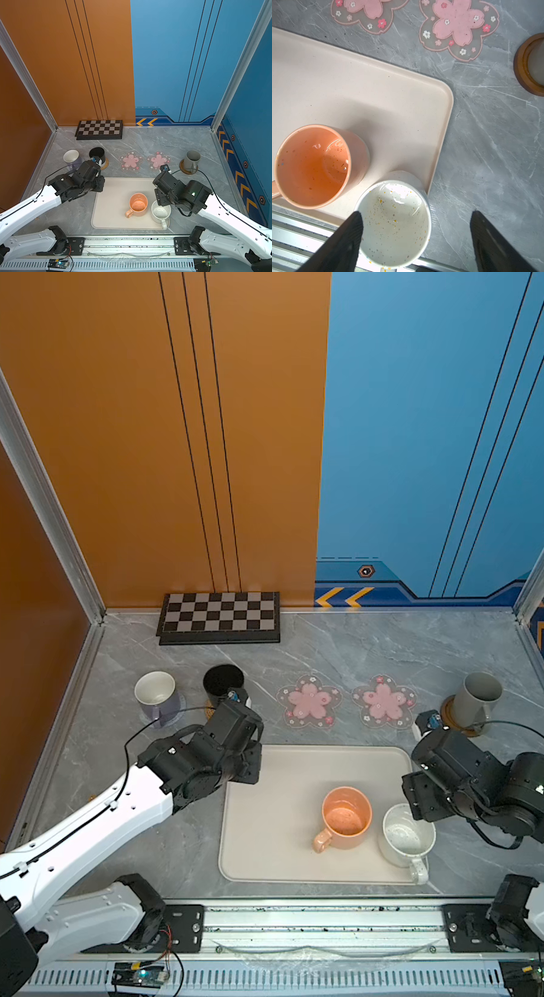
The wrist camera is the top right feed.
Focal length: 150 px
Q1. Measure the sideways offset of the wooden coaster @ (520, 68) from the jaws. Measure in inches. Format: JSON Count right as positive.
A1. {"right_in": 7.5}

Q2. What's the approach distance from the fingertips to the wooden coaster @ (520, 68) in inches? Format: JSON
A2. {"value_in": 9.0}

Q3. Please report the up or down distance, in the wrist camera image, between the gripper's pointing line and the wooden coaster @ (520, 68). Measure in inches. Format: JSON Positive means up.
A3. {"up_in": 2.3}

